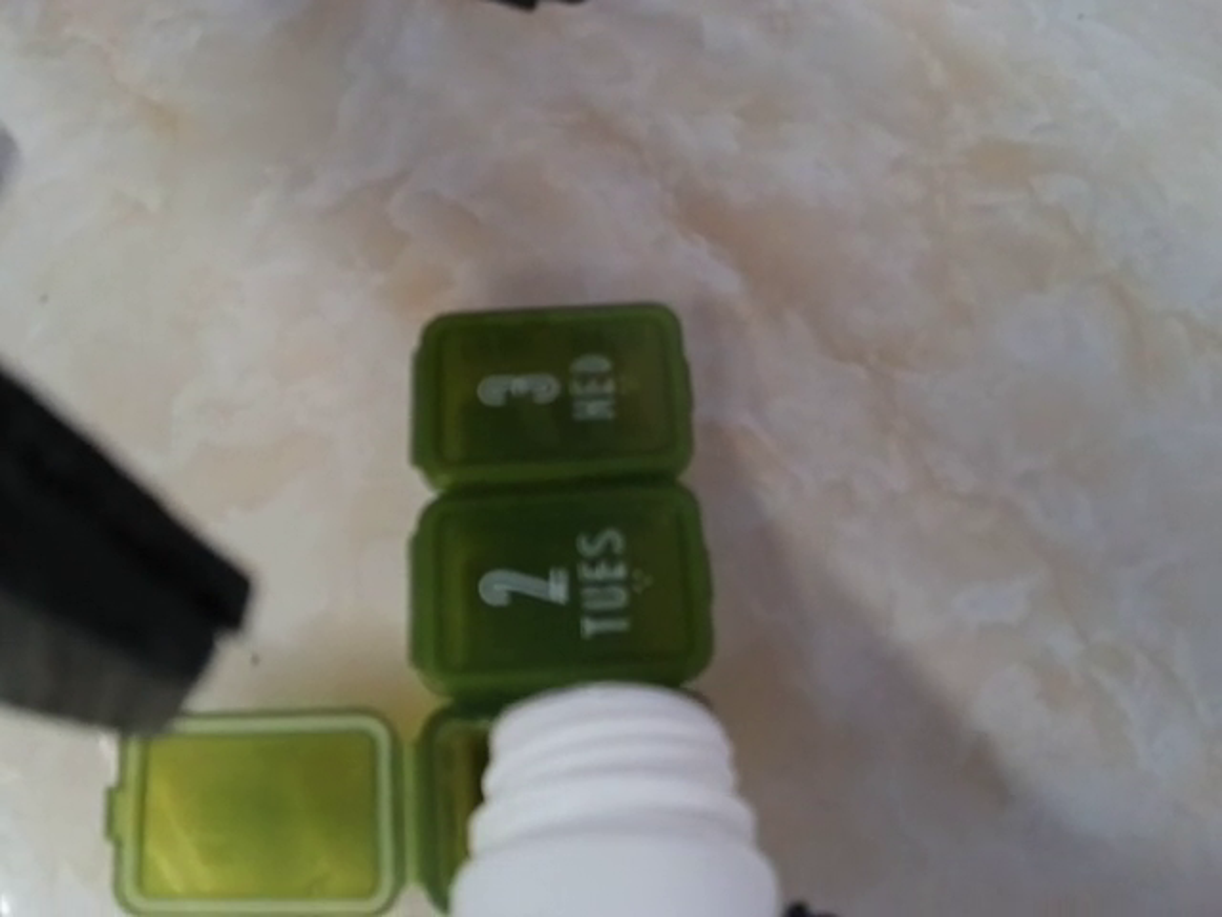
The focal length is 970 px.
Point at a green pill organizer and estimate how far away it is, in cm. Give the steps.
Position in the image: (531, 396)
Edges: (415, 403), (690, 387)
Span in pixels = √((690 − 415)² + (403 − 387)²) = 275 px
Physical span ≈ 4.0 cm
Distance from the camera = focal length × physical span ÷ span in pixels = 970 × 4.0 ÷ 275 = 14.1 cm
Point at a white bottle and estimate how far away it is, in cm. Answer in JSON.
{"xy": [613, 812], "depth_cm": 8.4}
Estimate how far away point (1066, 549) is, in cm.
15.7
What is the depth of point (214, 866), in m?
0.120
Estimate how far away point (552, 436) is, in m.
0.139
